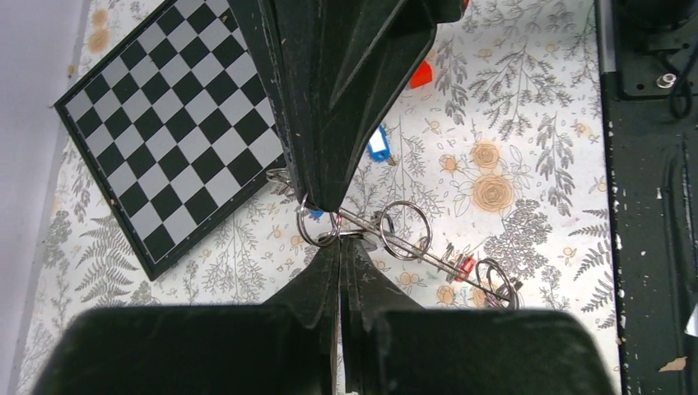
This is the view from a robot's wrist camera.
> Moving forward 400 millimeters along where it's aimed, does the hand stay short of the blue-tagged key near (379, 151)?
nope
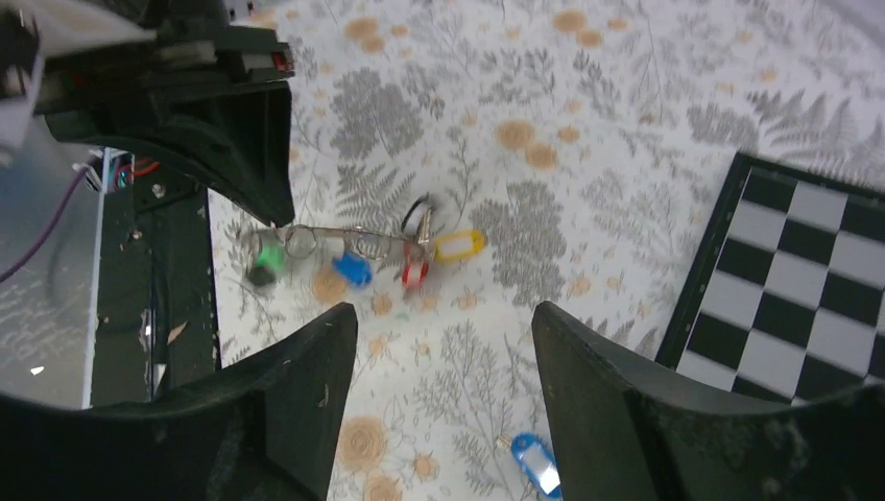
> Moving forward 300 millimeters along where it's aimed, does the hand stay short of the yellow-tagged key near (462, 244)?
nope
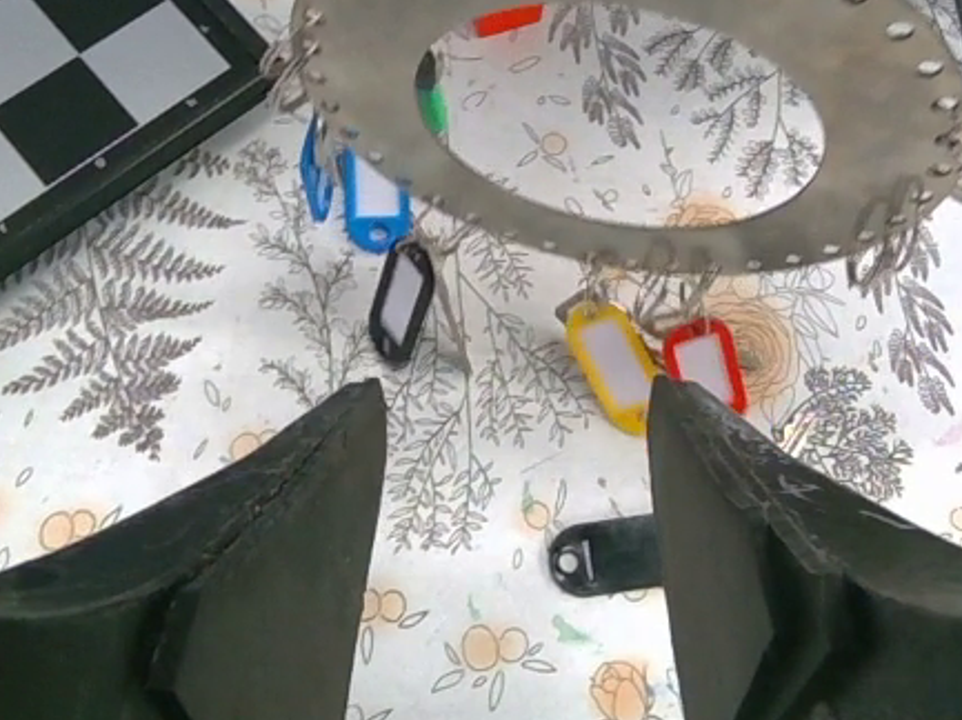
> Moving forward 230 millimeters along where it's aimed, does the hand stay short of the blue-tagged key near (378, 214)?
nope
